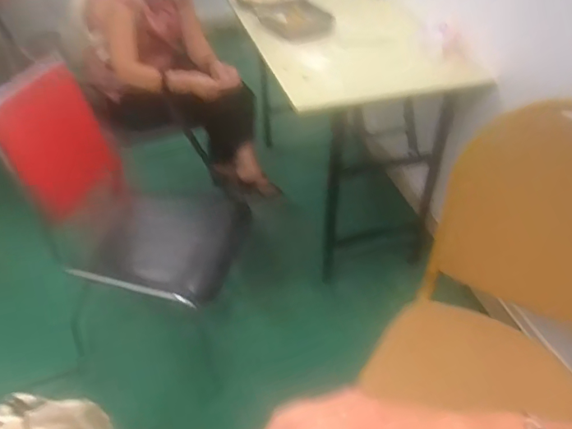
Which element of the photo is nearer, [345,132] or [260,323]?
[345,132]

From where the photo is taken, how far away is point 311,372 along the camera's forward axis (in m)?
1.666

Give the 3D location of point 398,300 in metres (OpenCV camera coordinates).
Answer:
(0.360, 0.276, 1.610)

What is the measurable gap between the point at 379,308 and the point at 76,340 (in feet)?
3.177

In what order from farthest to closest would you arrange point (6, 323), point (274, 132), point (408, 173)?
point (274, 132)
point (408, 173)
point (6, 323)

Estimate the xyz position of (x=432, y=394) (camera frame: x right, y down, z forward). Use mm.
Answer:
(378, 462, 1284)

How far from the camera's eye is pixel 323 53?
5.023 ft

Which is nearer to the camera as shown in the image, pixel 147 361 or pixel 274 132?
pixel 147 361

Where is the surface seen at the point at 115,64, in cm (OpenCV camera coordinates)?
(-54.2, -47.6, 163.0)

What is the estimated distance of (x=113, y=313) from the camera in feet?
5.364

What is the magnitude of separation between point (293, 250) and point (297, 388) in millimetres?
458

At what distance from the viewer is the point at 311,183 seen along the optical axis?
232.5 centimetres

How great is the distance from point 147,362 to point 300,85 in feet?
3.295

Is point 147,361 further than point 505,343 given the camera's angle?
Yes

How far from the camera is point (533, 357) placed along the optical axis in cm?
121.0

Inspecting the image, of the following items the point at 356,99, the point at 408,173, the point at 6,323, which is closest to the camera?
the point at 356,99

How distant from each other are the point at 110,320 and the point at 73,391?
0.236 metres

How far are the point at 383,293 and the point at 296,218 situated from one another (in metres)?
0.381

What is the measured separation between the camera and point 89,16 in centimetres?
158.1

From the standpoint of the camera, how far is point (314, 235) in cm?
170.2

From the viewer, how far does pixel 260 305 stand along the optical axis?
1.714 metres

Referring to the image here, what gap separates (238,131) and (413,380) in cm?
106.2

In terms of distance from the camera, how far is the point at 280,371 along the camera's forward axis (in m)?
1.680
